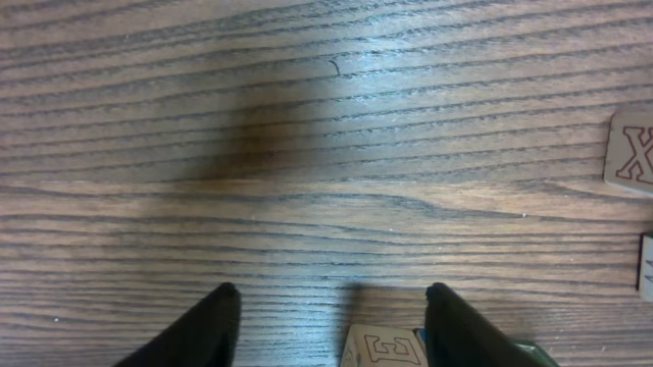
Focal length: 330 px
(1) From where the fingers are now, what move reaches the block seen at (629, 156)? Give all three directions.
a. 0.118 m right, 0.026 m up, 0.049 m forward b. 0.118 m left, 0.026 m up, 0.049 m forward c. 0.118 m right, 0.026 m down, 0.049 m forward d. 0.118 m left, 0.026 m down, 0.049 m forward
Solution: a
